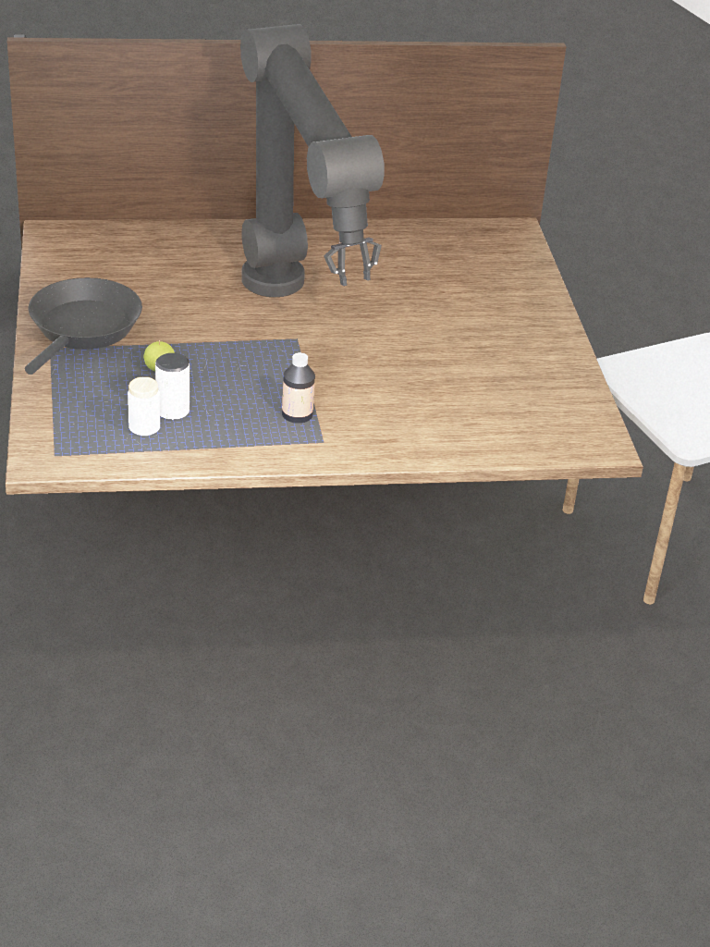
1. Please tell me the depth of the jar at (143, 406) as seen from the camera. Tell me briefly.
Around 10.3 ft.
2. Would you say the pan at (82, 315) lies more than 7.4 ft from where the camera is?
yes
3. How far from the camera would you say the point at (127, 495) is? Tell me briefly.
Roughly 13.9 ft from the viewpoint.
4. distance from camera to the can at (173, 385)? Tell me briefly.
10.5 ft or so.
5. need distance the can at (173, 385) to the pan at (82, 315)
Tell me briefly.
Approximately 1.4 ft.
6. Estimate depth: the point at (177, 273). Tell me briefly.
Around 12.1 ft.
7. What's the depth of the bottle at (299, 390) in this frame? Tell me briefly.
Maybe 10.6 ft.
